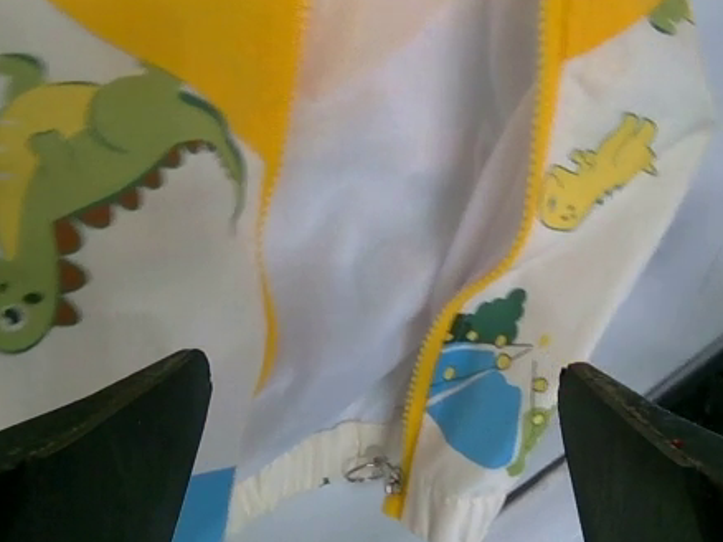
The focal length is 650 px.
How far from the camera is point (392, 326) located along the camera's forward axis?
0.284 metres

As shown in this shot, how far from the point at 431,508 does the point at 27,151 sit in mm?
186

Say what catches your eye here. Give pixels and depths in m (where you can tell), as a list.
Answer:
- small ring-pull slider (375,471)
- yellow zipper teeth (524,235): 0.210 m

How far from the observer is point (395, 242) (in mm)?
275

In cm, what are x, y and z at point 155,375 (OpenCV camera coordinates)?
(-4.0, 2.1, 12.9)

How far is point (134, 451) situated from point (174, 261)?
0.086 metres

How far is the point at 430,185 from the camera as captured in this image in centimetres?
28.1

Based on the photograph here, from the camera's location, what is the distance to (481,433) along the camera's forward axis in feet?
0.789

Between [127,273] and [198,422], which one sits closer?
[198,422]

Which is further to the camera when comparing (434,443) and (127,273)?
(434,443)

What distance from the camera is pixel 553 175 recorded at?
0.673 ft

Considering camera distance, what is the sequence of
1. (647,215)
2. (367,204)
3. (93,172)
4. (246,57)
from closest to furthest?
(93,172) < (246,57) < (647,215) < (367,204)

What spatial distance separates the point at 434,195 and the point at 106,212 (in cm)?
14.7

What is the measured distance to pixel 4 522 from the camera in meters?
0.079

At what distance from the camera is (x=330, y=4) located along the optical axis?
22.9cm

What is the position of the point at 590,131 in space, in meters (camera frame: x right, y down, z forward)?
(0.073, -0.044, 0.203)

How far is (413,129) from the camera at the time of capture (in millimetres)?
268

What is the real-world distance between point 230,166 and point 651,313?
1.145ft
